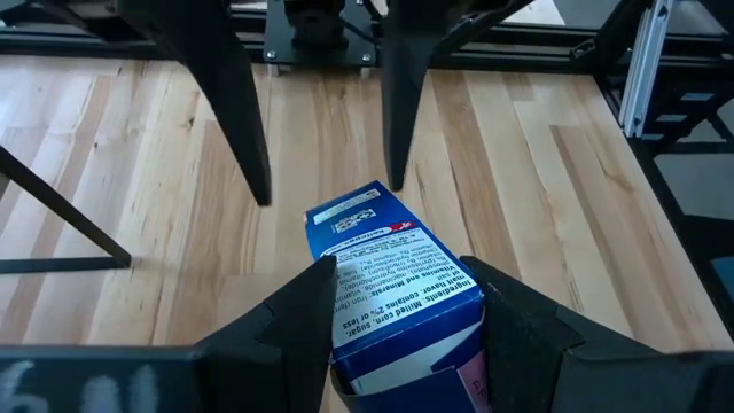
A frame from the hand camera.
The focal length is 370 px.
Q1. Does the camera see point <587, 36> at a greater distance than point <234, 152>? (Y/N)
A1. Y.

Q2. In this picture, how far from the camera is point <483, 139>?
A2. I'd say 419 millimetres.

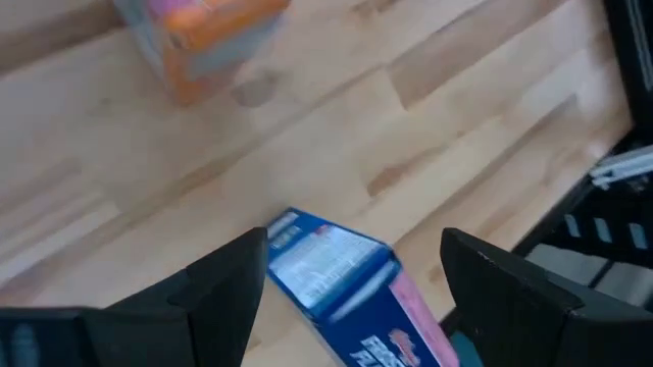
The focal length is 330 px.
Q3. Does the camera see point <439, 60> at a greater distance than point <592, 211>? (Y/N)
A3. N.

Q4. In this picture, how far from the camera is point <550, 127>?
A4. I'd say 352 millimetres.

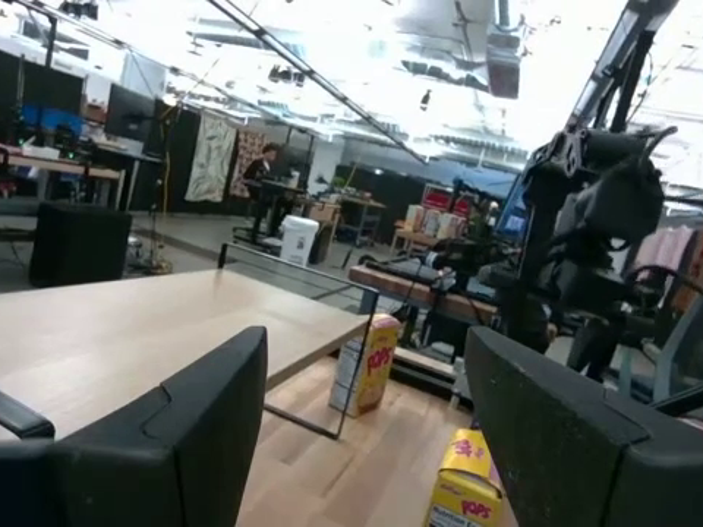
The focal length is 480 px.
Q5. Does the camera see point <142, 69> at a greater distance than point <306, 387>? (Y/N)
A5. Y.

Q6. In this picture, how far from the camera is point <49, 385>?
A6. I'd say 226 millimetres.

